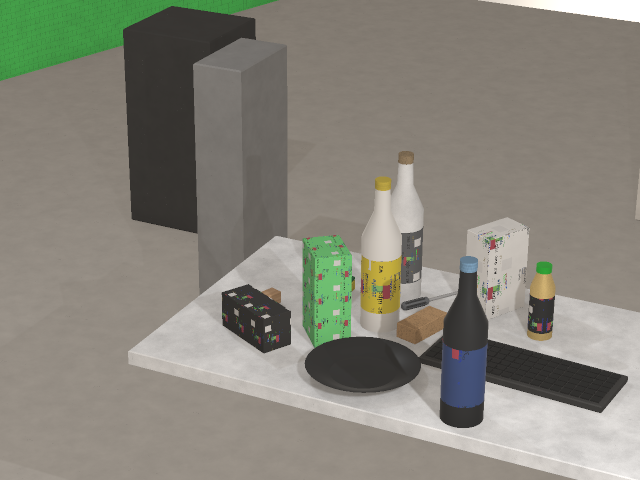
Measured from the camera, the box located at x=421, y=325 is 3.04 metres away.
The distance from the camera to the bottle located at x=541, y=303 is 3.02 metres.
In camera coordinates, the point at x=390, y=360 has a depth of 2.96 metres.
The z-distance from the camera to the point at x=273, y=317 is 2.98 metres.
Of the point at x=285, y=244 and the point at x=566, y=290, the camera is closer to the point at x=285, y=244.
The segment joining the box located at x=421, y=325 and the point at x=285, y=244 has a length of 0.51 metres.
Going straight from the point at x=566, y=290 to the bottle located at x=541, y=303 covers 1.76 metres.
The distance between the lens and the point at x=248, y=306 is 3.01 metres.
